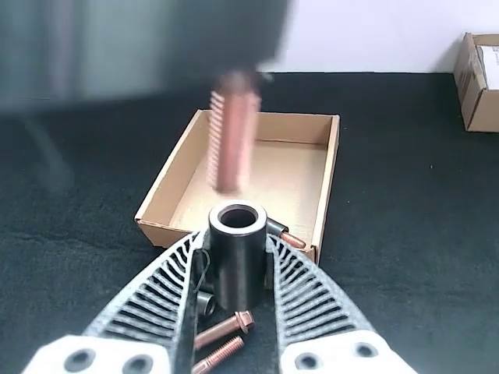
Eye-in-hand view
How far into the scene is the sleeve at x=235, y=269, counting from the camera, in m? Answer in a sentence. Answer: The distance from the camera to the sleeve at x=235, y=269 is 0.118m.
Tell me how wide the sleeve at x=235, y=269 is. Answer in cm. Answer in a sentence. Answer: The breadth of the sleeve at x=235, y=269 is about 1.9cm.
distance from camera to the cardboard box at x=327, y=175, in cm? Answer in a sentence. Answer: Looking through the camera, the cardboard box at x=327, y=175 is about 30.3cm away.
